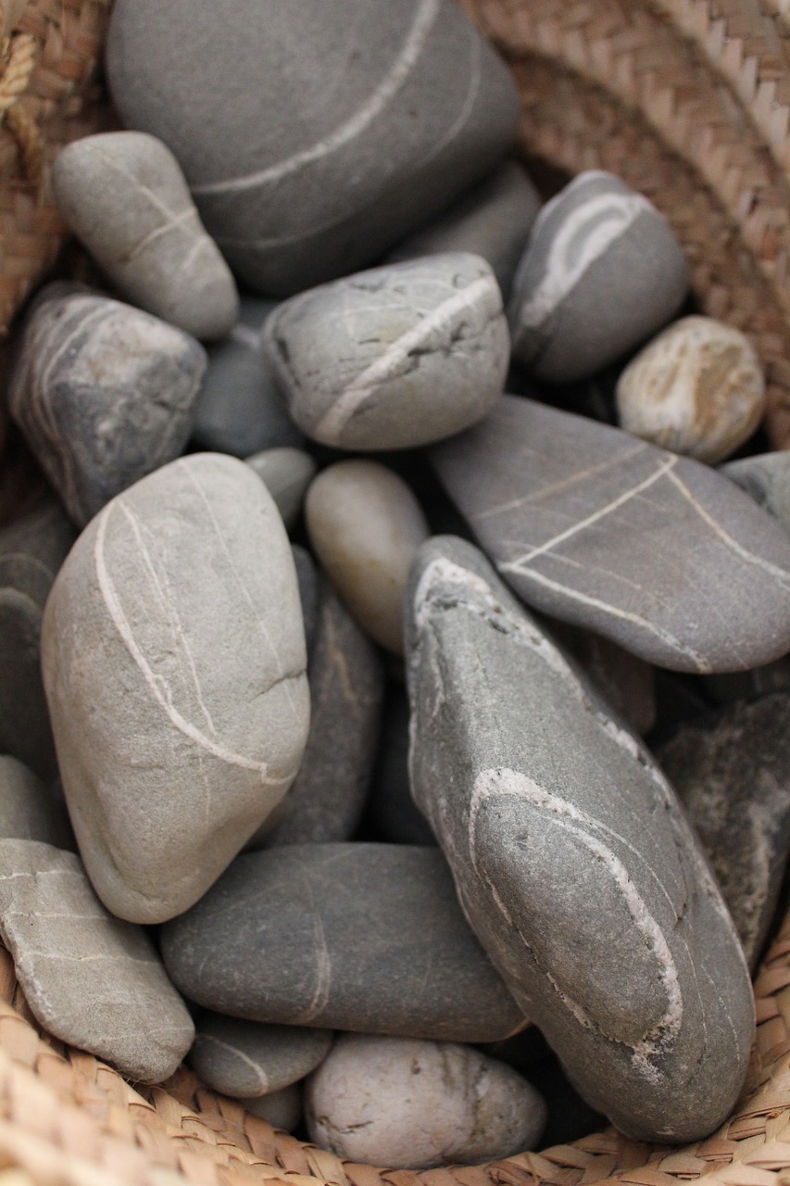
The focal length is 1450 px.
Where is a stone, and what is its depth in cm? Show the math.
Location: (573, 860)
Opposite edges: (421, 551), (706, 1130)
Size in the image = sqrt((706 - 421)**2 + (1130 - 551)**2) = 645 px
Real size ~ 11.6 cm
Depth = focal length * real size / size in the image = 1450 * 11.6 / 645 = 26.1 cm
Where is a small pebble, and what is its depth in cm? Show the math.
Location: (419, 1103)
Opposite edges: (305, 1093), (545, 1115)
Size in the image = sqrt((545 - 305)**2 + (1115 - 1093)**2) = 241 px
Real size ~ 4.7 cm
Depth = focal length * real size / size in the image = 1450 * 4.7 / 241 = 28.3 cm
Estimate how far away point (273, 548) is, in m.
0.29
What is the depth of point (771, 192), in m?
0.32
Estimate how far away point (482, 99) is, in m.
0.33
